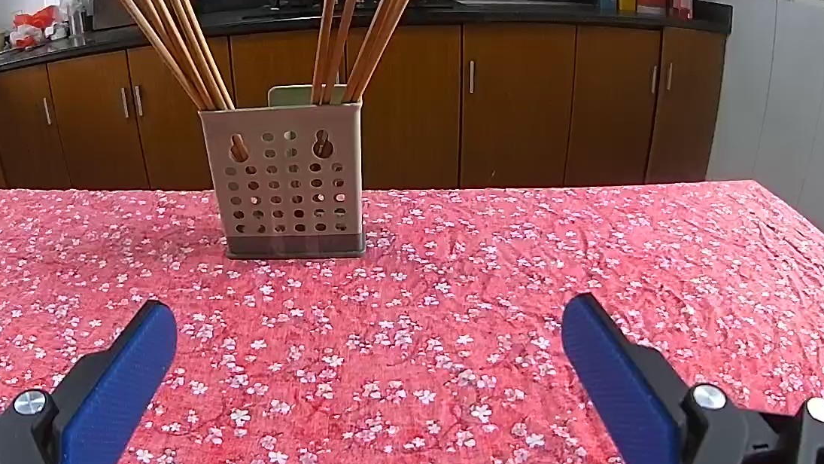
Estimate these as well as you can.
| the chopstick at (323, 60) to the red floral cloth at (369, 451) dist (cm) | 26.2 |
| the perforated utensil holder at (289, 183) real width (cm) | 12.6 |
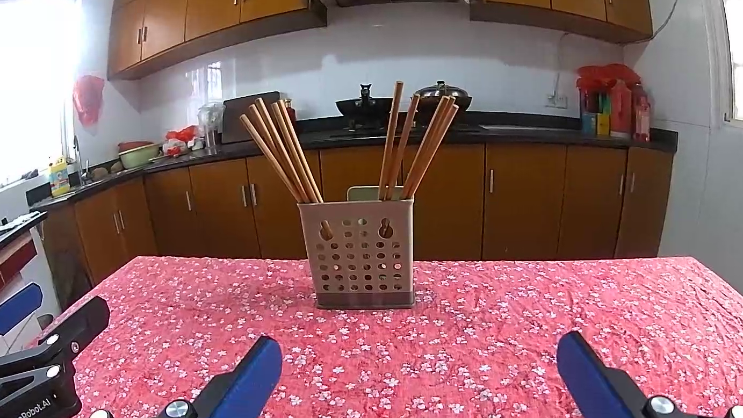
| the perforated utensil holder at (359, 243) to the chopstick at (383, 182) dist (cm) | 7.8 |
